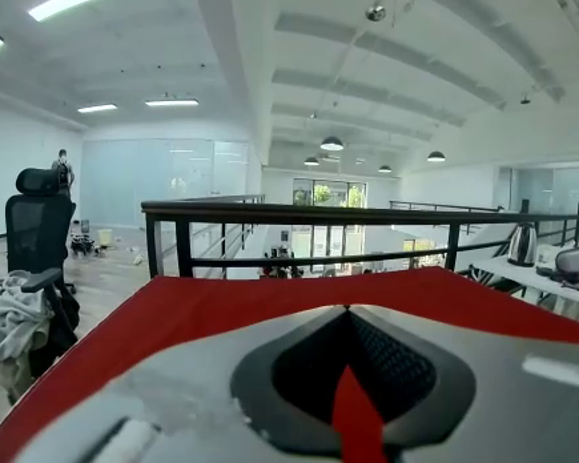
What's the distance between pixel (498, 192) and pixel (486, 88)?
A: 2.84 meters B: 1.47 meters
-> A
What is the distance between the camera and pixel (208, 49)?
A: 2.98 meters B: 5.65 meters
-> A
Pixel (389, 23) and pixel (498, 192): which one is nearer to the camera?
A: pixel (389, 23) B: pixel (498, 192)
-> A
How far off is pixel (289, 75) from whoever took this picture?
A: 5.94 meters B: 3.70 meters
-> B
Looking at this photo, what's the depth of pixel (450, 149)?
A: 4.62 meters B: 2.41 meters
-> A
